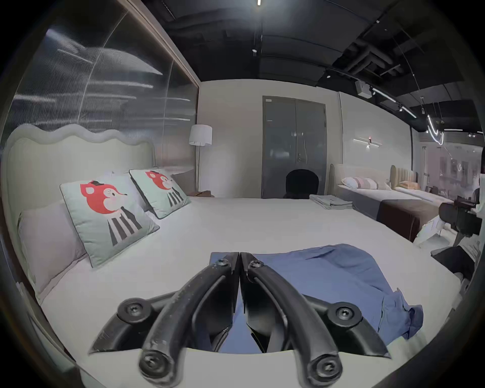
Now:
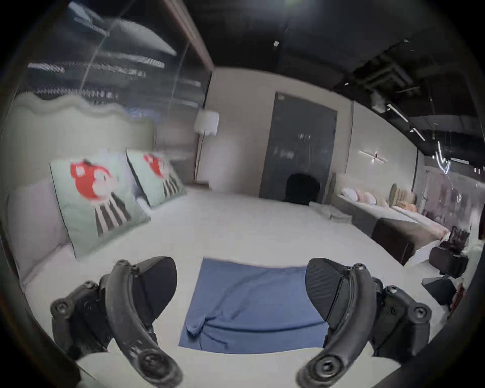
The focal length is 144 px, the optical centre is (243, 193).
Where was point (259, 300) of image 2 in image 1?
hidden
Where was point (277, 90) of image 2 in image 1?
[263, 94]
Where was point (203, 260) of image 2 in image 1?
[212, 254]
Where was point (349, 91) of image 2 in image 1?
[333, 83]
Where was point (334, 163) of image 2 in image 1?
[330, 155]
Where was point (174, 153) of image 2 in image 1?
[174, 168]
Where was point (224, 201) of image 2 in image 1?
[227, 205]
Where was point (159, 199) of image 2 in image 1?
[166, 210]
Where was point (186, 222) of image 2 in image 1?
[193, 227]
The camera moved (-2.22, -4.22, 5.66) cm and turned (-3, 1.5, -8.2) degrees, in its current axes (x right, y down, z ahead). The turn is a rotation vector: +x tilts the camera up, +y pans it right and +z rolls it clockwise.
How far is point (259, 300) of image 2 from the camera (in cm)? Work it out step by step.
Same point in image 1: hidden, so can't triangulate
Depth ≈ 31.8 cm
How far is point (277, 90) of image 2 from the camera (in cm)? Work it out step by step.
Same point in image 1: (263, 94)
Lens distortion: too large to triangulate
Depth ≈ 238.8 cm
